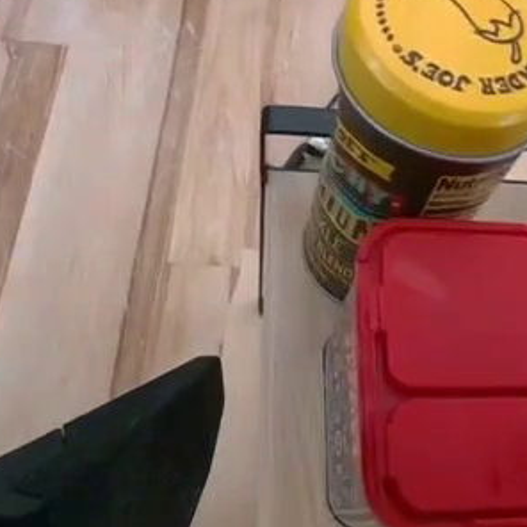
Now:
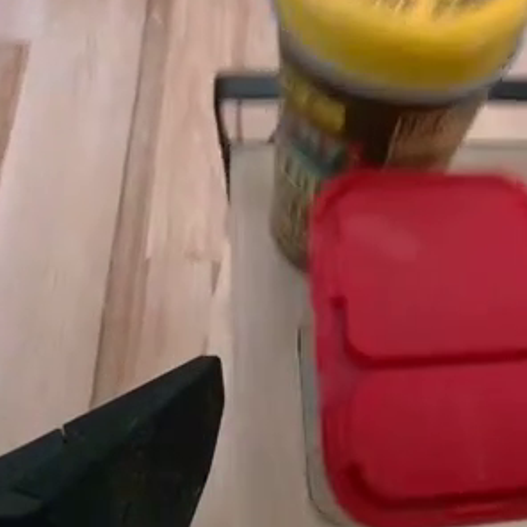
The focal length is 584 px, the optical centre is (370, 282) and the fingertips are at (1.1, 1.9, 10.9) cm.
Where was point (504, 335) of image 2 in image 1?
[523, 373]
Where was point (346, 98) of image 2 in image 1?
[396, 160]
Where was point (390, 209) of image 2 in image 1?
[428, 255]
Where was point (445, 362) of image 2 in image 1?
[470, 394]
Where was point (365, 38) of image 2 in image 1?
[419, 109]
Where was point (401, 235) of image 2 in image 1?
[437, 279]
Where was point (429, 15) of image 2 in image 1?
[477, 95]
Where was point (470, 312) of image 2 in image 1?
[494, 351]
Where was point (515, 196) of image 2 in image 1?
out of view
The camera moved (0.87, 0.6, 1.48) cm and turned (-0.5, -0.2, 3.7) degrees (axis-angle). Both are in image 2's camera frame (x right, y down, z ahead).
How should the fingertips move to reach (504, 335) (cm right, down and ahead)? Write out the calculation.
Match in image 1: (523, 373)
Lens distortion: small
Without the rotation = (523, 373) rotated by (0.5, 0.2, -3.7) degrees = (530, 358)
Shift in x = 530 - 504 = 26 px
Pixels from centre = 530 - 370 = 160 px
Depth = (focal length * move right - pixels from centre * move ahead) / shift = (584 * 0.87 - 160 * 1.48) / 26 = (508.08 - 236.8) / 26 = 271.28 / 26 = 10.4 cm
Right of the camera = (x - centre x) * depth / focal length = (504 - 370) * 10.4 / 584 = 2.4 cm
Down from the camera = (y - centre y) * depth / focal length = (335 - 282) * 10.4 / 584 = 0.9 cm
Offset = (right, down, depth) - fingertips = (2.4, 0.9, 10.4) - (1.1, 1.9, 10.9) = (1.3, -1.0, -0.5) cm
Between the fingers? maybe
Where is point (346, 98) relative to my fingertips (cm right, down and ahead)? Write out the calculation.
Match in image 1: (396, 160)
Lens distortion: small
Without the rotation = (396, 160) rotated by (0.5, 0.2, -3.7) degrees = (390, 153)
Shift in y = 153 - 98 = 55 px
Pixels from centre = 153 - 282 = -129 px
Depth = (focal length * move down - pixels from centre * move ahead) / shift = (584 * 0.6 - (-129) * 1.48) / 55 = (350.4 - (-190.92)) / 55 = 541.32 / 55 = 9.8 cm
Right of the camera = (x - centre x) * depth / focal length = (346 - 370) * 9.8 / 584 = -0.4 cm
Down from the camera = (y - centre y) * depth / focal length = (98 - 282) * 9.8 / 584 = -3.1 cm
Offset = (right, down, depth) - fingertips = (-0.4, -3.1, 9.8) - (1.1, 1.9, 10.9) = (-1.5, -5.0, -1.1) cm
Between the fingers? no
